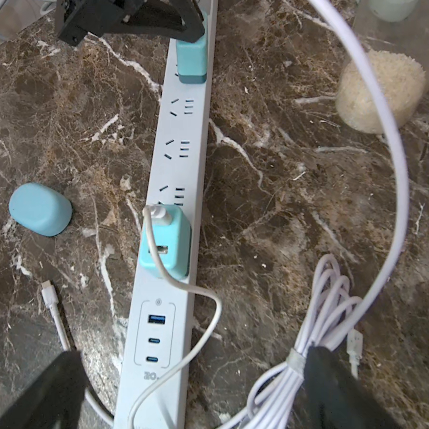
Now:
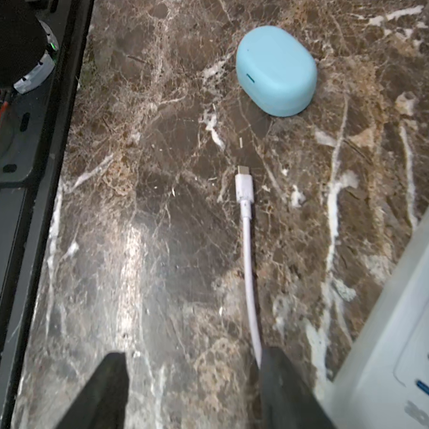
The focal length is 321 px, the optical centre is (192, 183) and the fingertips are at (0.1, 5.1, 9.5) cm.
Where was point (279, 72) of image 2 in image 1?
[38, 213]
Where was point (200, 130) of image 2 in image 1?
[13, 271]
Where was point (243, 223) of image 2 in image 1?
[55, 320]
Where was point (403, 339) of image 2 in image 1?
[135, 338]
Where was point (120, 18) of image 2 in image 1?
out of view
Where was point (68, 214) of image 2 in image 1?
out of view
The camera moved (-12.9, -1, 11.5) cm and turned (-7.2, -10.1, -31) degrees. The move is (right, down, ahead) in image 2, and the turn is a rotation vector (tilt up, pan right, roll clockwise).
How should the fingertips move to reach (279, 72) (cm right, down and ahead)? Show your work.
In image 1: (38, 213)
Lens distortion: small
With the camera's turn undone = (38, 213) rotated by (7.2, 10.1, 31) degrees = (116, 109)
Disparity in x = 116 - 279 = -163 px
Pixels from centre = 116 - 192 = -76 px
Depth = (focal length * move right - pixels from centre * move ahead) / disparity = (321 * (-12.9) - (-76) * 11.5) / (-163) = (-4140.9 - (-874)) / (-163) = -3266.9 / (-163) = 20.0 cm
Right of the camera ~ 5.5 cm
Down from the camera ~ -6.5 cm
From the fingertips = (right, down, depth) - fingertips = (5.5, -6.5, 20.0) - (0.1, 5.1, 9.5) = (5.4, -11.6, 10.5) cm
Is that point where the fingertips would close? no
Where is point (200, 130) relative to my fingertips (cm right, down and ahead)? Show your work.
In image 1: (13, 271)
Lens distortion: small
With the camera's turn undone = (13, 271) rotated by (7.2, 10.1, 31) degrees = (73, 145)
Disparity in x = 73 - 200 = -127 px
Pixels from centre = 73 - 192 = -119 px
Depth = (focal length * move right - pixels from centre * move ahead) / disparity = (321 * (-12.9) - (-119) * 11.5) / (-127) = (-4140.9 - (-1368.5)) / (-127) = -2772.4 / (-127) = 21.8 cm
Right of the camera ~ 0.5 cm
Down from the camera ~ -3.4 cm
From the fingertips = (right, down, depth) - fingertips = (0.5, -3.4, 21.8) - (0.1, 5.1, 9.5) = (0.4, -8.5, 12.3) cm
Is that point where the fingertips would close? no
